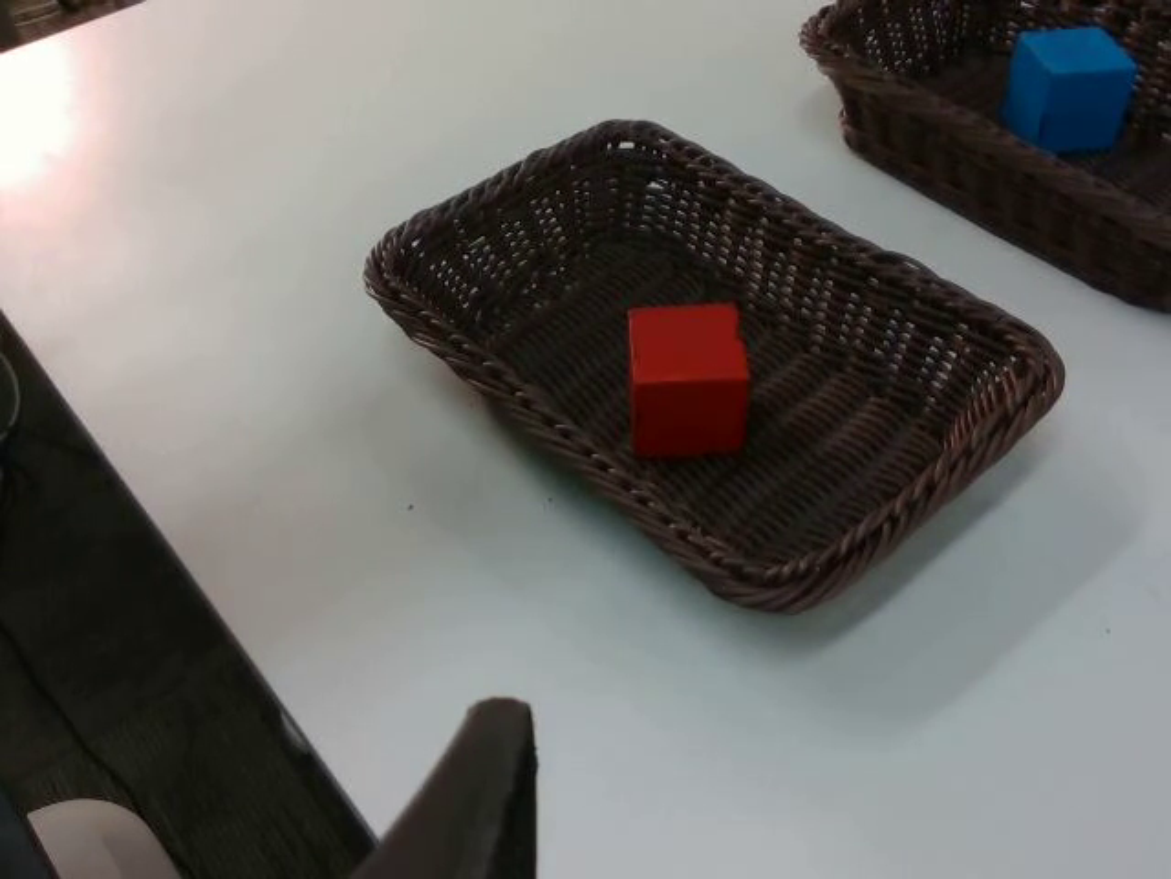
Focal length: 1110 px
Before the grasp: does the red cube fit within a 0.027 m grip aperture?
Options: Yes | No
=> No
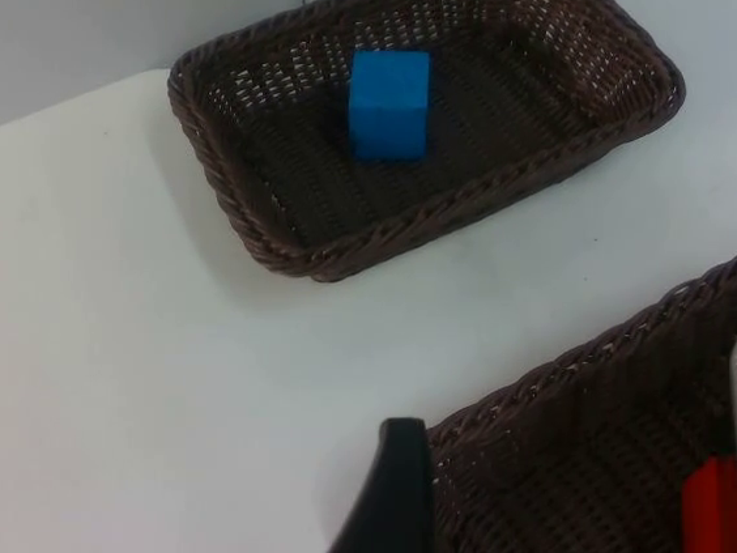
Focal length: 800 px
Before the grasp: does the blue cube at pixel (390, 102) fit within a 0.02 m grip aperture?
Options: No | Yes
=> No
